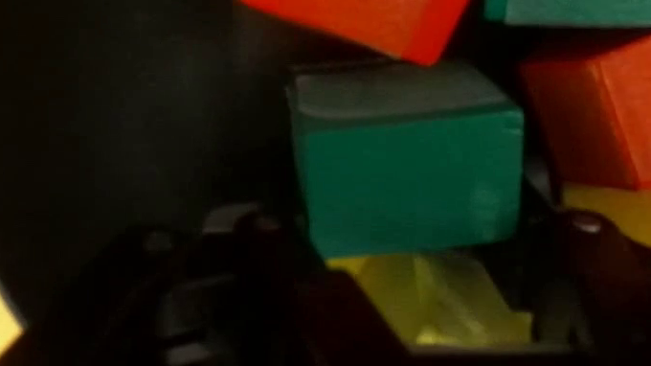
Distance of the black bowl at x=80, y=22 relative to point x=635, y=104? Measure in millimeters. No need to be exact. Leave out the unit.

111

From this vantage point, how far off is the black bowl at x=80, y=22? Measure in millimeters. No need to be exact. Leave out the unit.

142

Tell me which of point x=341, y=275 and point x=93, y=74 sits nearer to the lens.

point x=341, y=275

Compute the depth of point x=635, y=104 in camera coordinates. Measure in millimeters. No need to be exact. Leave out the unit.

137

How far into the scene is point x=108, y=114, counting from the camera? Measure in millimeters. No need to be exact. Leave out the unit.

156

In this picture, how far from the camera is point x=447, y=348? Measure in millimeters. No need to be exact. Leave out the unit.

101

